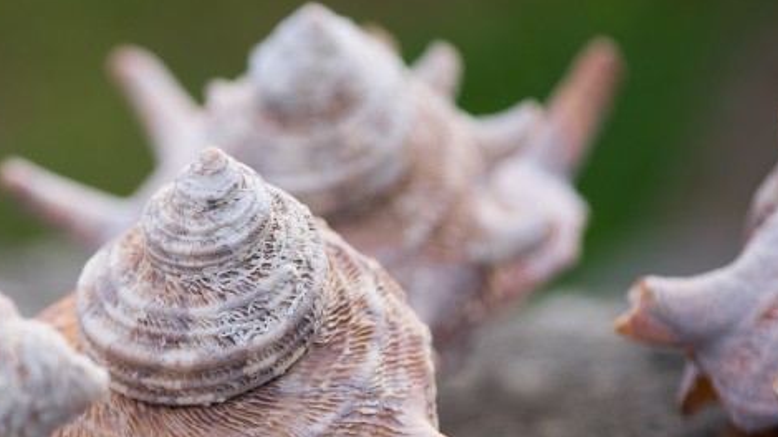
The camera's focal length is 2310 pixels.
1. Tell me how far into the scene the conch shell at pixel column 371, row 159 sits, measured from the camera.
around 31 cm
